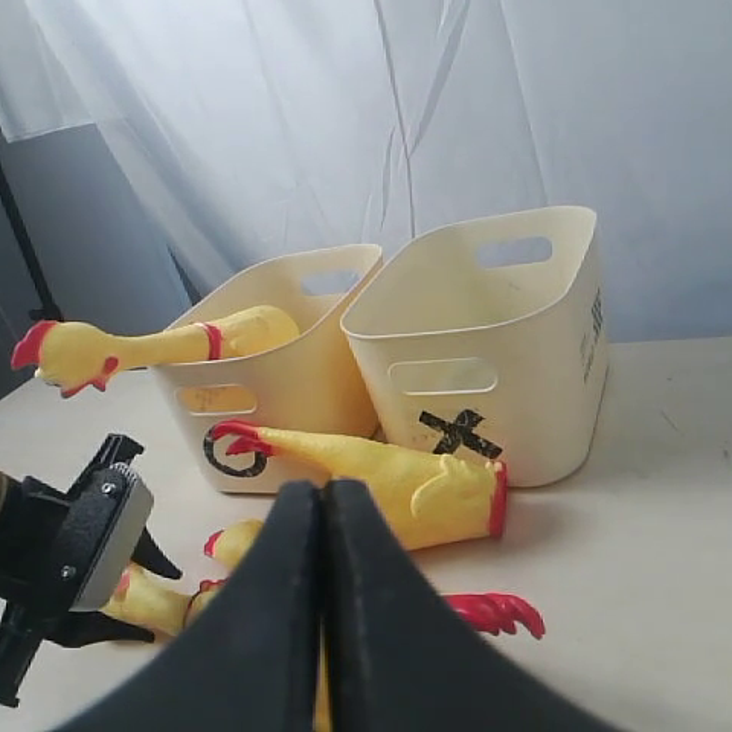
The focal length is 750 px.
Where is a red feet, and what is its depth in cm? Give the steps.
Location: (493, 613)
Edges: (493, 633), (496, 593)
Size in the image = √((496 - 493)² + (633 - 593)²) = 40 px
Real size ≈ 2.0 cm
Distance from the camera = focal length · real size / size in the image = 750 · 2.0 / 40 = 37.5 cm
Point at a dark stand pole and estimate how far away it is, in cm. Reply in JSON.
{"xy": [28, 255], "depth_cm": 120.2}
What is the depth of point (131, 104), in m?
1.08
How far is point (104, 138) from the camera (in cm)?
119.6
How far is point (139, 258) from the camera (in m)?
1.34
